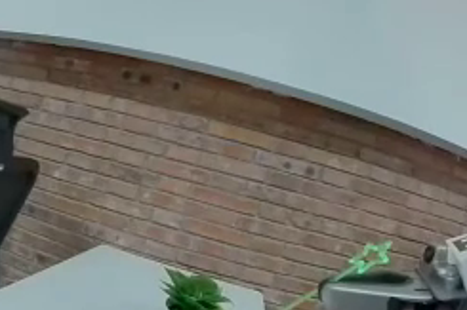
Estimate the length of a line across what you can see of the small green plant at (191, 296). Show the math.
Physical size ≈ 12.2 cm
Opposite edges: (165, 290), (226, 305)
Size in pixels = √((226 − 165)² + (305 − 290)²) = 63 px
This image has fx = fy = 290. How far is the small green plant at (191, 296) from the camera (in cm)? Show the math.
Depth = focal length × physical size / size in pixels = 290 × 12.2 / 63 = 56.2 cm
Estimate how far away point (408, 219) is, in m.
0.966
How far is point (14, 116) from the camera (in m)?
0.693
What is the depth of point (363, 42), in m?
0.826
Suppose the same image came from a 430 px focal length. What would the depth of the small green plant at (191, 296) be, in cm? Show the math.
Depth = focal length × physical size / size in pixels = 430 × 12.2 / 63 = 83.3 cm
